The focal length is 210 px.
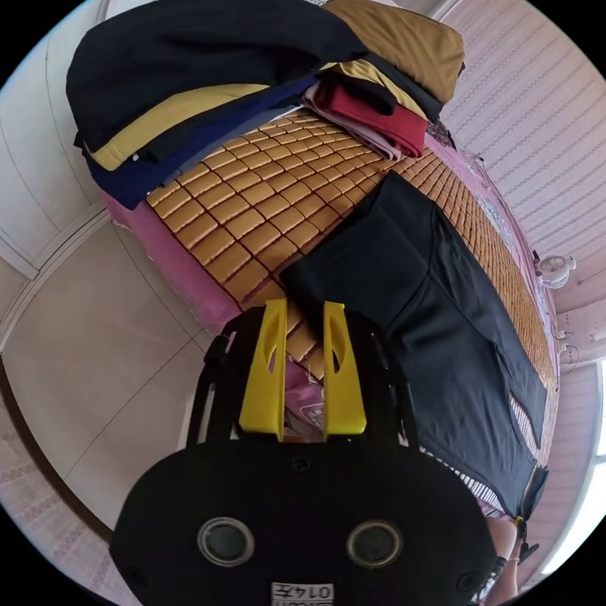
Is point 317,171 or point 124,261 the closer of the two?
point 317,171

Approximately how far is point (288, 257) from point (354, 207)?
0.15 meters

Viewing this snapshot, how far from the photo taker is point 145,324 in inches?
25.37

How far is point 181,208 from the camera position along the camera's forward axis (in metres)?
0.21

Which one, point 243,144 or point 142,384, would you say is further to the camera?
point 142,384

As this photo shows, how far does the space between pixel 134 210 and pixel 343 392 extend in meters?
0.31

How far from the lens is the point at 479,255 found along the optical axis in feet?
1.46

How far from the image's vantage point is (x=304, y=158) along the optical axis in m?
0.30

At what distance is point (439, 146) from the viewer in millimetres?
748

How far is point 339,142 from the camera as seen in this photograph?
1.174ft

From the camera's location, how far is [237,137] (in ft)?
0.88

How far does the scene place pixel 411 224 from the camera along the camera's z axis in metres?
0.33

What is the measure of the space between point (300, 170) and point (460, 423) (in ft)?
1.57

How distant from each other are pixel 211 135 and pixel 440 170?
76.9cm

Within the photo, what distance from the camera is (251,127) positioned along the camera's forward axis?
0.26 meters

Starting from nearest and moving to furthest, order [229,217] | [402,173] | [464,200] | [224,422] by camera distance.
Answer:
[224,422]
[229,217]
[402,173]
[464,200]

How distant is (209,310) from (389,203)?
0.33 m

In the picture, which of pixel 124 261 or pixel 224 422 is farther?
pixel 124 261

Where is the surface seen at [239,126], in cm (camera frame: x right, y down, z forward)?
(-9.5, -25.6, 22.9)

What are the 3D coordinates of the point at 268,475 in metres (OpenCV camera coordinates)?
(-0.009, 0.045, 0.043)

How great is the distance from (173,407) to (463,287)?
0.90 metres

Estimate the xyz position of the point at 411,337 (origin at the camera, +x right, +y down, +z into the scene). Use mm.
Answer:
(137, 44, 240)

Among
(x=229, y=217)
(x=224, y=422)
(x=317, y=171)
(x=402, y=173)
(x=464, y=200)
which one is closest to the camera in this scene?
(x=224, y=422)
